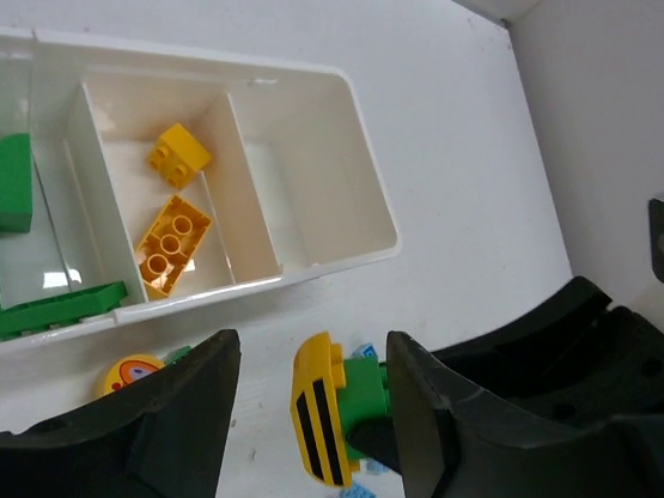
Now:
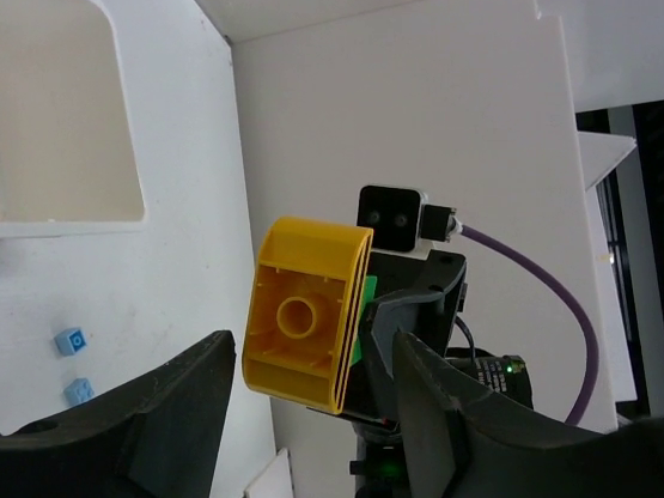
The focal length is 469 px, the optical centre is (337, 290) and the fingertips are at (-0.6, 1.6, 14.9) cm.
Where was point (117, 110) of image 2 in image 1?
[364, 156]
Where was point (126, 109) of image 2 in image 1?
[370, 152]
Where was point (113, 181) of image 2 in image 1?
[370, 216]
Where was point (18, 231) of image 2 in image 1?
[297, 278]
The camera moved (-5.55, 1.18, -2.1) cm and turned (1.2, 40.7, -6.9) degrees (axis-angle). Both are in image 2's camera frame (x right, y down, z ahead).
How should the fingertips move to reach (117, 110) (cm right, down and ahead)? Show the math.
Match in image 1: (364, 156)
Lens distortion: small
Without the rotation = (364, 156) rotated by (-1.2, -40.7, 6.9) degrees = (3, 118)
Parallax in x = 3 - 117 = -114 px
Pixels from centre = 3 - 337 = -334 px
Depth = (focal length * move right - pixels from centre * move ahead) / parallax = (469 * (-5.55) - (-334) * (-2.1)) / (-114) = (-2602.95 - 701.4) / (-114) = -3304.35 / (-114) = 29.0 cm
Right of the camera ≈ -13.7 cm
Down from the camera ≈ -11.2 cm
Offset = (right, down, depth) - fingertips = (-13.7, -11.2, 29.0) - (-0.6, 1.6, 14.9) = (-13.1, -12.8, 14.1) cm
Is that point where the fingertips would close? no
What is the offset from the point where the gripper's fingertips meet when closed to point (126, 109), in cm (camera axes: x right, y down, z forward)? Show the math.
Match in image 1: (370, 152)
Lens distortion: small
Without the rotation = (370, 152) rotated by (-1.2, -40.7, 6.9) degrees = (13, 116)
Parallax in x = 13 - 126 = -113 px
Pixels from centre = 13 - 337 = -324 px
Depth = (focal length * move right - pixels from centre * move ahead) / parallax = (469 * (-5.55) - (-324) * (-2.1)) / (-113) = (-2602.95 - 680.4) / (-113) = -3283.35 / (-113) = 29.1 cm
Right of the camera ≈ -13.2 cm
Down from the camera ≈ -11.3 cm
Offset = (right, down, depth) - fingertips = (-13.2, -11.3, 29.1) - (-0.6, 1.6, 14.9) = (-12.6, -12.9, 14.2) cm
Is that point where the fingertips would close? no
